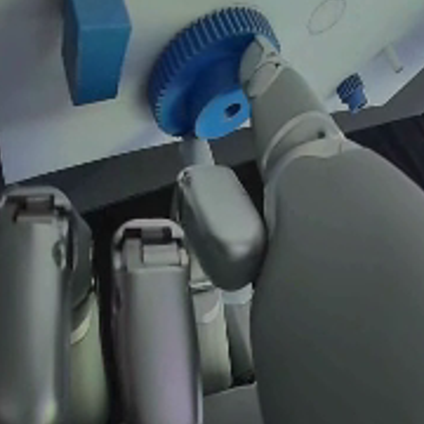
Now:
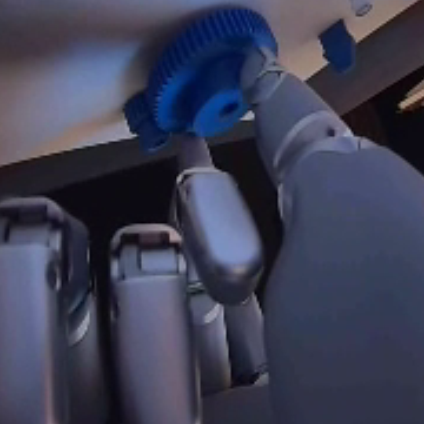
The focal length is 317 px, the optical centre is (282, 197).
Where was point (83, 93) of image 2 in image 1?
[333, 72]
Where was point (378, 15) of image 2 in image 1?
out of view
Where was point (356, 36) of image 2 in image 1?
out of view
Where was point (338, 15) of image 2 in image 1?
out of view
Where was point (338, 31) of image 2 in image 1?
out of view
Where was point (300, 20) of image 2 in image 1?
out of view
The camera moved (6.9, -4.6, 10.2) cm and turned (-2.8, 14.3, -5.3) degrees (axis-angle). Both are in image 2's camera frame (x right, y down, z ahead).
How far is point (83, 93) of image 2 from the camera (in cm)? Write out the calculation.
In image 1: (333, 72)
Lens distortion: too large to triangulate
Estimated depth ≈ 11.0 cm
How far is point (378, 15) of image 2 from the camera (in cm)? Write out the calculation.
In image 1: out of view, so can't triangulate
Estimated depth ≈ 20.1 cm
